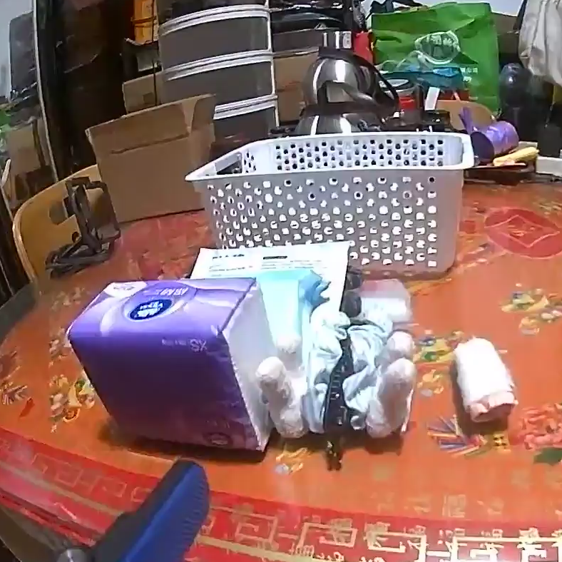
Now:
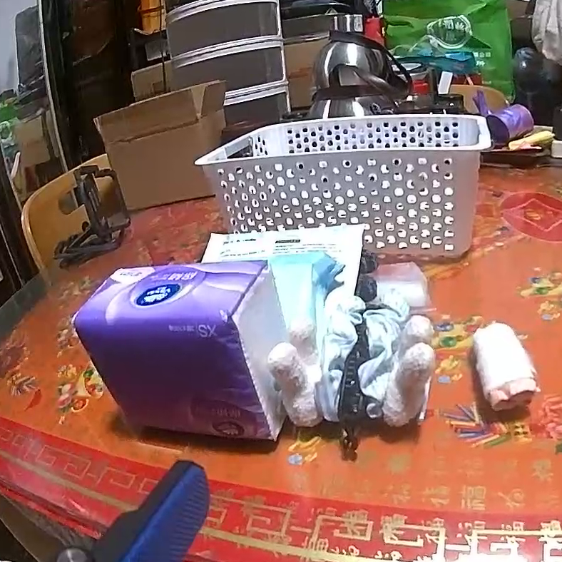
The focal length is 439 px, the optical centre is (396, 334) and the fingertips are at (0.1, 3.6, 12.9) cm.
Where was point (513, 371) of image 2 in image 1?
[492, 384]
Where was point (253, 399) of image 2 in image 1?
[242, 411]
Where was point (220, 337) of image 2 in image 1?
[211, 351]
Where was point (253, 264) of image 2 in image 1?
[242, 282]
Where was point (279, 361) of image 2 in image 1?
[267, 374]
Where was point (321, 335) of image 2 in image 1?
[307, 350]
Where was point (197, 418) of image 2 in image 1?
[188, 428]
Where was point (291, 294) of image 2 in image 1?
[278, 309]
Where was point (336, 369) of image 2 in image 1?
[322, 383]
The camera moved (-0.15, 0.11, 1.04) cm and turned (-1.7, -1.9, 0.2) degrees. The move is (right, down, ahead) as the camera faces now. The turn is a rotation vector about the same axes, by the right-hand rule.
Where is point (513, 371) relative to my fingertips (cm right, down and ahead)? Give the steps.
In image 1: (492, 384)
Lens distortion: small
With the camera's turn undone = (492, 384) rotated by (1.7, 1.9, -0.2) degrees = (507, 371)
Disparity in x = 507 - 513 = -6 px, too small to triangulate
Depth by eye ≈ 25.9 cm
Right of the camera ≈ 7.1 cm
Down from the camera ≈ 2.2 cm
From the fingertips = (right, down, depth) - fingertips = (7.1, 2.2, 25.9) - (0.1, 3.6, 12.9) = (7.0, -1.4, 13.0) cm
Between the fingers? no
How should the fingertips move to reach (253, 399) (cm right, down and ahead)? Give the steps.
In image 1: (242, 411)
Lens distortion: small
With the camera's turn undone = (242, 411) rotated by (1.7, 1.9, -0.2) degrees = (259, 397)
Disparity in x = 259 - 253 = 6 px, too small to triangulate
Depth by eye ≈ 22.8 cm
Right of the camera ≈ -7.8 cm
Down from the camera ≈ 3.6 cm
From the fingertips = (right, down, depth) - fingertips = (-7.8, 3.6, 22.8) - (0.1, 3.6, 12.9) = (-7.9, 0.0, 9.9) cm
Between the fingers? no
